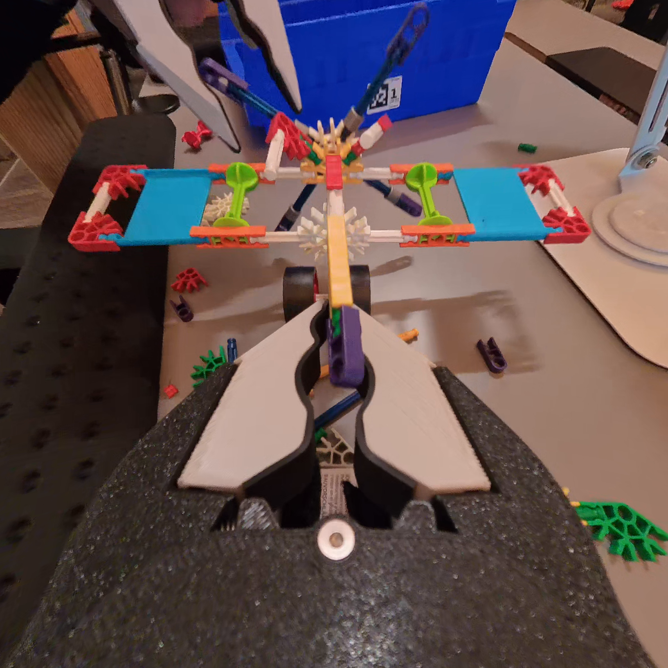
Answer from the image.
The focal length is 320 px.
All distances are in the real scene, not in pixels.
d(the spot at pixel (635, 443), the spot at pixel (533, 244))	15.9 centimeters.
closer to camera (the spot at pixel (554, 481) vs the spot at pixel (635, 443))	The spot at pixel (554, 481).
the spot at pixel (293, 171) depth estimate	18.3 centimeters.
